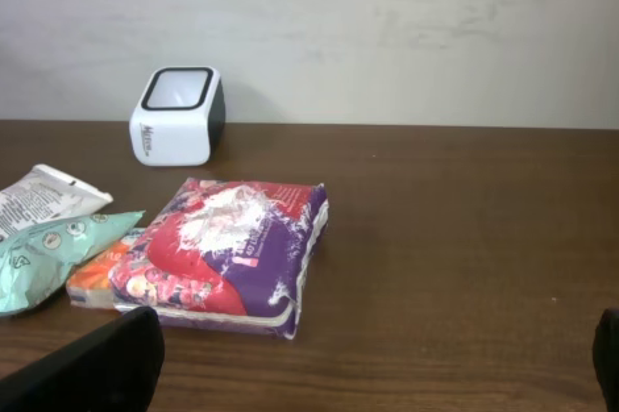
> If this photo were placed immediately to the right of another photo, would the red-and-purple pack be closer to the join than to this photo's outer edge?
yes
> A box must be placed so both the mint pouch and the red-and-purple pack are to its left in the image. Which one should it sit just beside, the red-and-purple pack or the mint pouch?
the red-and-purple pack
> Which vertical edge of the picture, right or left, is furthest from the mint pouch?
right
